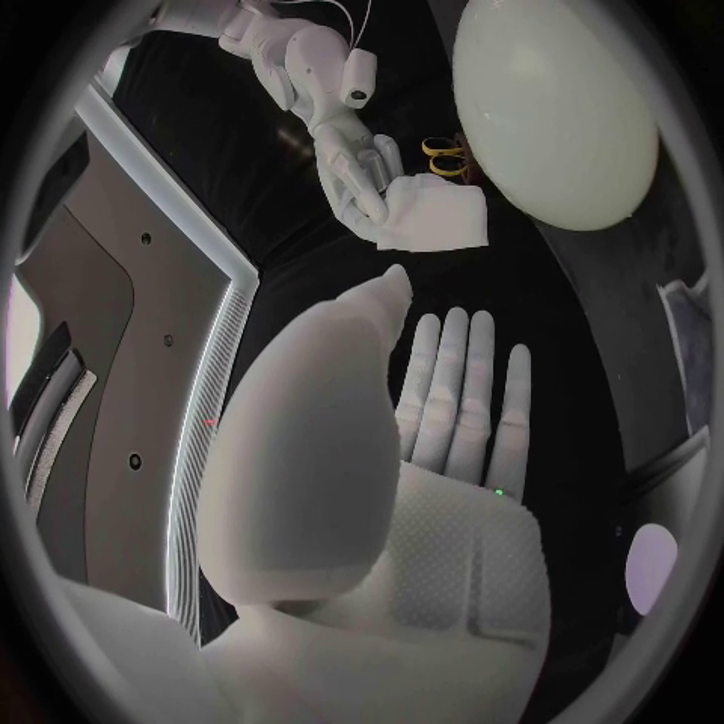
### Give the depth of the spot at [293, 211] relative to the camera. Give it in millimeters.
That's 1083 millimeters.

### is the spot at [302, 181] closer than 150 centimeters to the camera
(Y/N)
Y

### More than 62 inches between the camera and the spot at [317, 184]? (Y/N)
N

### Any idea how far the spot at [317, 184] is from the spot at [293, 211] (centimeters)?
~22.7 centimeters

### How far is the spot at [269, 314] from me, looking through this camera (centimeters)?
Somewhere near 119.4 centimeters.

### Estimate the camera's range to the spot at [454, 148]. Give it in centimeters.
Somewhere near 29.1 centimeters.

